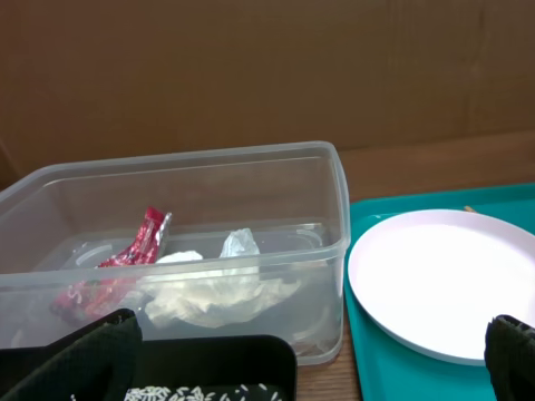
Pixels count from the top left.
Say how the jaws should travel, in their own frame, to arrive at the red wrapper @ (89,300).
left by 148 millimetres / down by 91 millimetres / forward by 113 millimetres
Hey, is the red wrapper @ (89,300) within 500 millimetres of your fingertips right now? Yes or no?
yes
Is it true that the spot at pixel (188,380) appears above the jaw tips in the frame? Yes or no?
no
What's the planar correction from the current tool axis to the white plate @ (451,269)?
right by 129 millimetres / down by 135 millimetres
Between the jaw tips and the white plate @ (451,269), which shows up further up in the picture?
the white plate @ (451,269)
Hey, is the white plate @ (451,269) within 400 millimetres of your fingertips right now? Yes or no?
yes
